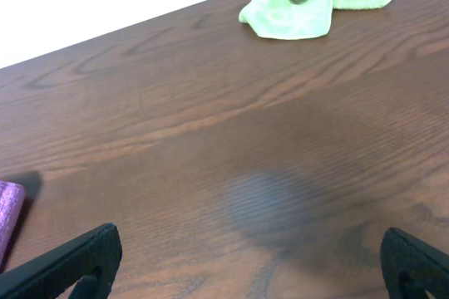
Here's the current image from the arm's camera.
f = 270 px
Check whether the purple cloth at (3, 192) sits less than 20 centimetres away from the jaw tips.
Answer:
No
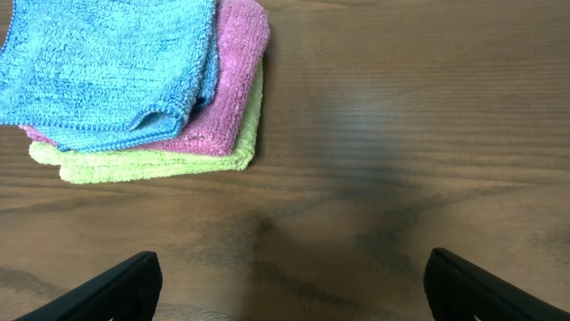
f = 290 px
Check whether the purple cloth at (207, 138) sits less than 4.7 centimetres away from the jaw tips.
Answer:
No
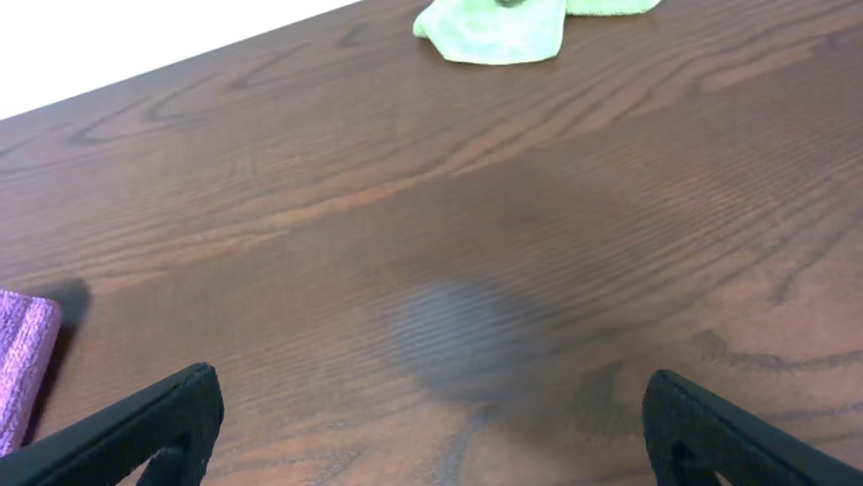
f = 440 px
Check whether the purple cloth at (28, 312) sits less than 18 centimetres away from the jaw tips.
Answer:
No
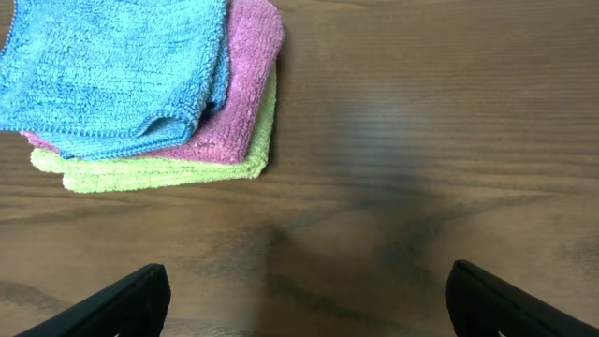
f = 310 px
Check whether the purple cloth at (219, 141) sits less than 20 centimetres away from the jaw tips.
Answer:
Yes
